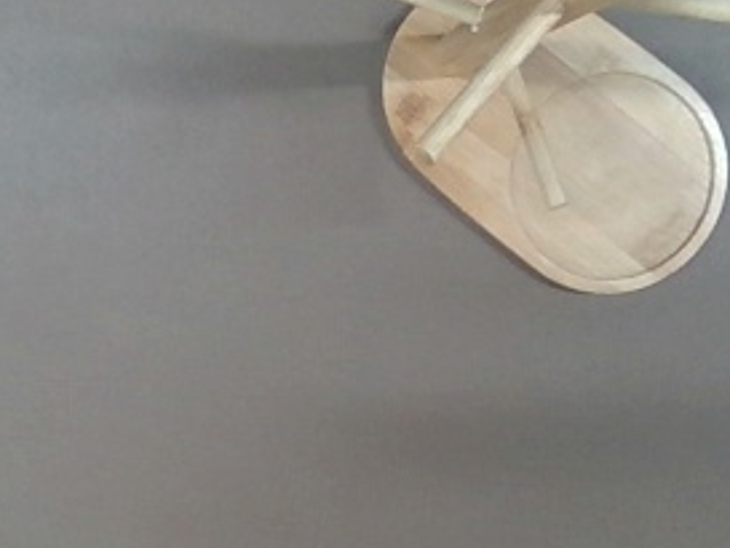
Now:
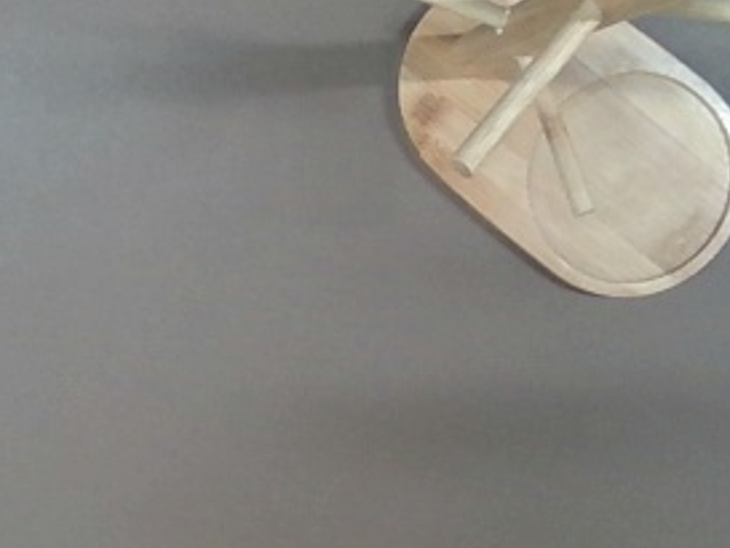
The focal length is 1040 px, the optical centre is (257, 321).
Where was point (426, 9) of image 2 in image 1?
[409, 9]
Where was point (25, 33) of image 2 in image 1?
[17, 33]
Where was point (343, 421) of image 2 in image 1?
[328, 415]
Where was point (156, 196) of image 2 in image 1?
[145, 193]
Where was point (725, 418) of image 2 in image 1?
[707, 414]
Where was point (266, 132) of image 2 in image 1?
[252, 130]
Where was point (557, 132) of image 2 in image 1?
[531, 128]
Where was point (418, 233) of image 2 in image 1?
[402, 230]
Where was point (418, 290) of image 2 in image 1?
[402, 286]
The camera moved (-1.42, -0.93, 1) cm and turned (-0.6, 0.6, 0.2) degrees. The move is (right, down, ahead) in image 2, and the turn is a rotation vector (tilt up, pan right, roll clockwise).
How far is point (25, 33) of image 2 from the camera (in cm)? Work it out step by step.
In image 1: (17, 33)
Lens distortion: small
Corrected for the turn = (17, 33) rotated by (0.6, -0.6, -0.2) degrees = (4, 21)
Parallax in x = 4 - 25 = -21 px
Pixels from centre = 4 - 257 = -253 px
Depth = (focal length · move right - pixels from centre · move ahead) / parallax = (1040 · (-1.42) - (-253) · 1) / (-21) = (-1476.8 - (-253)) / (-21) = -1223.8 / (-21) = 58.3 cm
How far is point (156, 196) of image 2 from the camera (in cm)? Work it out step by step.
In image 1: (145, 193)
Lens distortion: small
Corrected for the turn = (145, 193) rotated by (0.6, -0.6, -0.2) degrees = (133, 182)
Parallax in x = 133 - 156 = -23 px
Pixels from centre = 133 - 257 = -124 px
Depth = (focal length · move right - pixels from centre · move ahead) / parallax = (1040 · (-1.42) - (-124) · 1) / (-23) = (-1476.8 - (-124)) / (-23) = -1352.8 / (-23) = 58.8 cm
